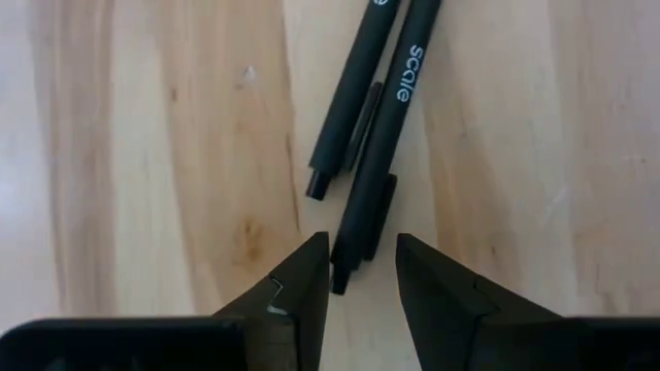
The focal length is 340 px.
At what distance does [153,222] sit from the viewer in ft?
0.380

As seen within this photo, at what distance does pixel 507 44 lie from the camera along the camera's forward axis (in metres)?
0.118

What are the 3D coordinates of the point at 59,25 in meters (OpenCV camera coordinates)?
(-0.095, -0.057, 0.115)

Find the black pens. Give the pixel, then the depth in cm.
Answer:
[376,134], 10.9 cm

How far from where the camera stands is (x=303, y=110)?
0.383 feet

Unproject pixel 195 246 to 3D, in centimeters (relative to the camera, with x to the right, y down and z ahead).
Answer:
(-4.8, 2.0, 11.6)

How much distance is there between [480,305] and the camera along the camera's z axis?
61 mm

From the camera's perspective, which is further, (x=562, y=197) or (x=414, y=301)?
(x=562, y=197)

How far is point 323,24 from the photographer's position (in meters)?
0.117

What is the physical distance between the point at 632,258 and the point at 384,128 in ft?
0.335

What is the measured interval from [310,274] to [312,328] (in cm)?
1.1

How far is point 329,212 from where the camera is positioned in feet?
0.383

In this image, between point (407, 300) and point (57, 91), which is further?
point (57, 91)

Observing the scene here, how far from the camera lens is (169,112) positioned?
116mm

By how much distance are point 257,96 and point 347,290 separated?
7.5 centimetres

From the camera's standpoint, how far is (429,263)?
0.081 meters

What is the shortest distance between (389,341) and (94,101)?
133mm
